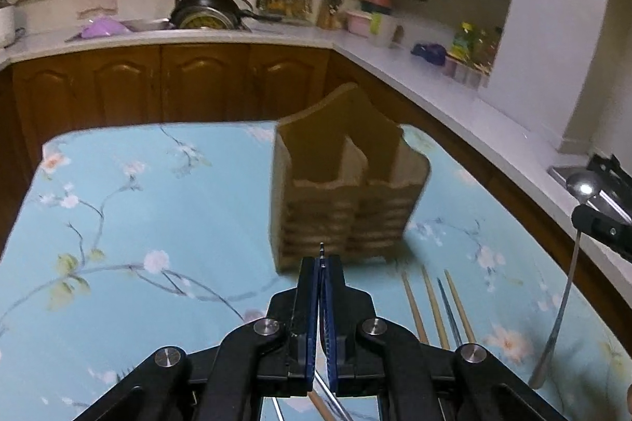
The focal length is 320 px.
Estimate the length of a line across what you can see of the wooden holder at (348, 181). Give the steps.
Actual span ≈ 18.4 cm
Edges: (334, 91), (358, 259)
Apparent span = √((358 − 334)² + (259 − 91)²) = 170 px
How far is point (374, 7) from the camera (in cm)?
154.0
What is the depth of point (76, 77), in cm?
96.5
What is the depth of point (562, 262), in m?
0.457
